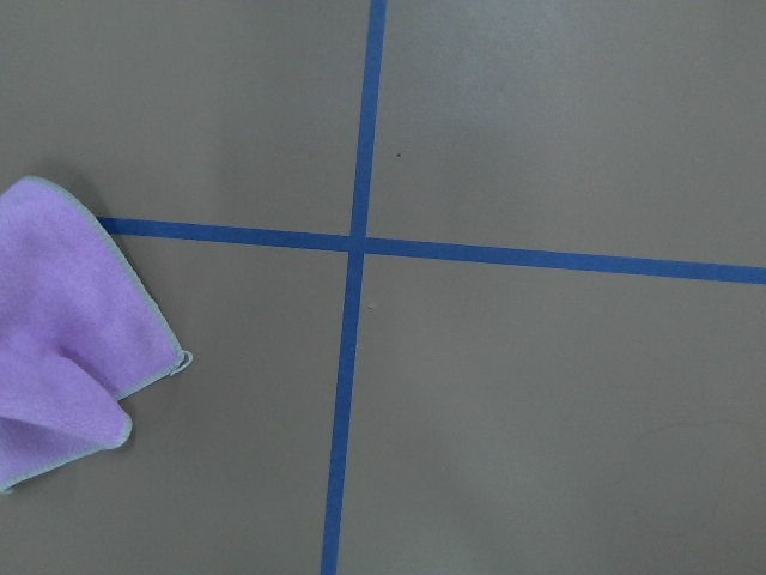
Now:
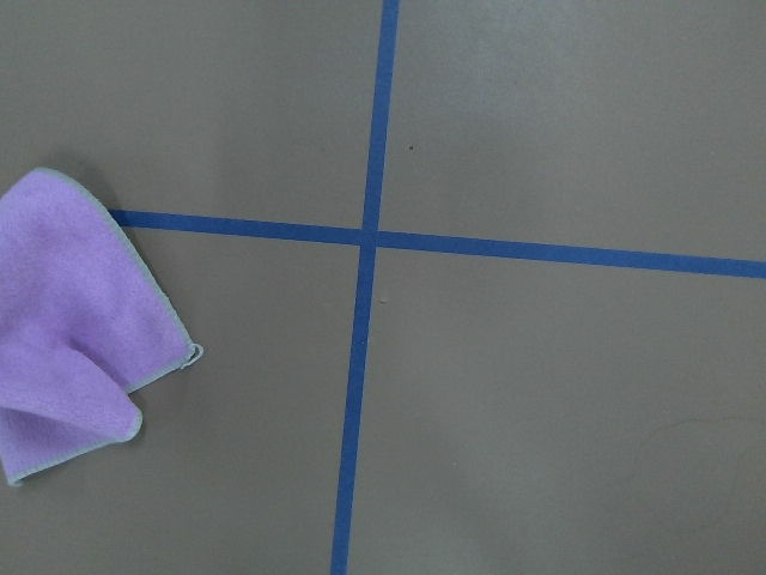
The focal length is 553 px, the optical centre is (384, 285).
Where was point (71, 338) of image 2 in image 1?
[61, 345]
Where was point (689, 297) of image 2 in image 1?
[676, 302]
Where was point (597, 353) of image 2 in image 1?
[585, 358]
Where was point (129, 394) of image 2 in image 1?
[119, 401]
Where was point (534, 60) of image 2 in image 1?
[520, 67]
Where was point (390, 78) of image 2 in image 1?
[377, 86]
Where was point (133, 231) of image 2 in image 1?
[122, 239]
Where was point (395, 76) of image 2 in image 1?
[382, 83]
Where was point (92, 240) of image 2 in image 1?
[81, 248]
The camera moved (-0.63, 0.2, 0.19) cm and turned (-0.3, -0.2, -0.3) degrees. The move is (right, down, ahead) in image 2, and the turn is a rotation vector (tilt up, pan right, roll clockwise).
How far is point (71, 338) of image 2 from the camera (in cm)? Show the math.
Same point in image 1: (61, 345)
Lens distortion: small
With the camera's turn undone = (61, 345) rotated by (0.3, 0.2, 0.3) degrees = (63, 340)
Disparity in x = 63 - 71 = -8 px, too small to triangulate
Depth ≈ 34.5 cm
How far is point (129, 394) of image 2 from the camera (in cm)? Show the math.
Same point in image 1: (119, 401)
Lens distortion: small
With the camera's turn undone = (119, 401) rotated by (0.3, 0.2, 0.3) degrees = (121, 396)
Disparity in x = 121 - 129 = -8 px, too small to triangulate
Depth ≈ 34.9 cm
